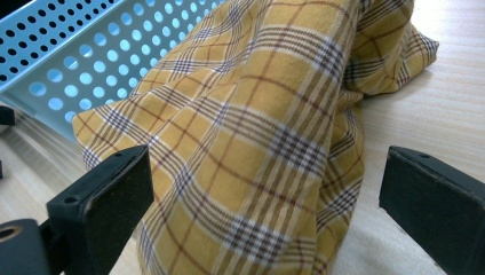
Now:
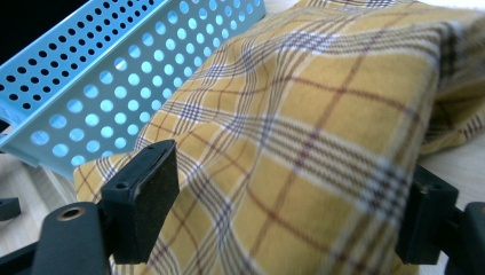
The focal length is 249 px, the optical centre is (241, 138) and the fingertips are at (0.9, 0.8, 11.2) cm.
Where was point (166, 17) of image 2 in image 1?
out of view
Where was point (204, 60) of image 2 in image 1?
[194, 26]
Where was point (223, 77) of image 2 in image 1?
[211, 36]
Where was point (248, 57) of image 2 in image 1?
[235, 12]
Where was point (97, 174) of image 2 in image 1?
[98, 118]
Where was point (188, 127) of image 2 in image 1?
[180, 78]
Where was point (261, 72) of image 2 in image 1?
[246, 20]
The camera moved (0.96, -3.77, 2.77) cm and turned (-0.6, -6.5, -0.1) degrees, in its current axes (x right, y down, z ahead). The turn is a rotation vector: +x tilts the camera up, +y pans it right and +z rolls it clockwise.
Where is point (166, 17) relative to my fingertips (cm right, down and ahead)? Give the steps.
In image 1: out of view, so can't triangulate
Depth ≈ 20.4 cm
Right of the camera = (x - centre x) · depth / focal length = (166 - 241) · 20.4 / 249 = -6.1 cm
Down from the camera = (y - centre y) · depth / focal length = (17 - 138) · 20.4 / 249 = -9.9 cm
Offset = (right, down, depth) - fingertips = (-6.1, -9.9, 20.4) - (0.9, 0.8, 11.2) = (-7.0, -10.7, 9.2) cm
Between the fingers? no
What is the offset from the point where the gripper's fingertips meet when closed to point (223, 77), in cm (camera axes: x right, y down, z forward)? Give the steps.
In image 1: (211, 36)
Lens distortion: small
Without the rotation = (211, 36) rotated by (0.6, 6.5, 0.1) degrees = (240, 34)
Parallax in y = 34 - 77 = -43 px
Pixels from centre = 34 - 138 = -104 px
Depth = (focal length · move down - pixels from centre · move ahead) / parallax = (249 · (-3.77) - (-104) · 2.77) / (-43) = (-938.73 - (-288.08)) / (-43) = -650.65 / (-43) = 15.1 cm
Right of the camera = (x - centre x) · depth / focal length = (223 - 241) · 15.1 / 249 = -1.1 cm
Down from the camera = (y - centre y) · depth / focal length = (77 - 138) · 15.1 / 249 = -3.7 cm
Offset = (right, down, depth) - fingertips = (-1.1, -3.7, 15.1) - (0.9, 0.8, 11.2) = (-2.0, -4.5, 3.9) cm
Between the fingers? no
